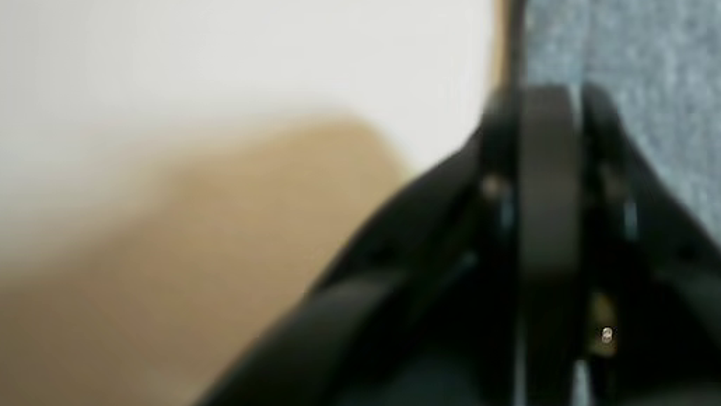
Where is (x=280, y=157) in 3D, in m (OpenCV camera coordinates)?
(-0.014, -0.009, 0.148)

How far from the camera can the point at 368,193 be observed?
0.475ft

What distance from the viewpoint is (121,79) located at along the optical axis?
0.15 meters

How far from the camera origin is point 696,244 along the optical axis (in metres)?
0.08

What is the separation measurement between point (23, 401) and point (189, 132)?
0.174 feet

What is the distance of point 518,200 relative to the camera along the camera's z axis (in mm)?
97

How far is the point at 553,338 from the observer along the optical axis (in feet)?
0.31

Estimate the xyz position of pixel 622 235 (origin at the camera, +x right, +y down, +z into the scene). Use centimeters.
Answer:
(3.1, 0.4, 8.7)

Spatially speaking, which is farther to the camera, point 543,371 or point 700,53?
point 700,53

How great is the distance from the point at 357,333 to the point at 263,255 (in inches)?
2.79

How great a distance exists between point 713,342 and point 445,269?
3.1 centimetres

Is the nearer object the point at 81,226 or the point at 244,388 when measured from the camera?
the point at 244,388

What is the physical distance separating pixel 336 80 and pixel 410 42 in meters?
0.02

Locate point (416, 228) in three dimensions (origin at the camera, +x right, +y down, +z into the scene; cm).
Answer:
(0.7, 0.3, 9.2)

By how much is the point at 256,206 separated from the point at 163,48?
1.41 inches

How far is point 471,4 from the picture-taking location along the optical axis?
14.8 centimetres

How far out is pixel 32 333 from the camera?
0.487ft

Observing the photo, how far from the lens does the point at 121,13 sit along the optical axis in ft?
0.52

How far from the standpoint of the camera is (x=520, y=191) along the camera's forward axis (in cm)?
9.8

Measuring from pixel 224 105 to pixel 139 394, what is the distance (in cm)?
5.3

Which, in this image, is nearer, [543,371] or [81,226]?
[543,371]
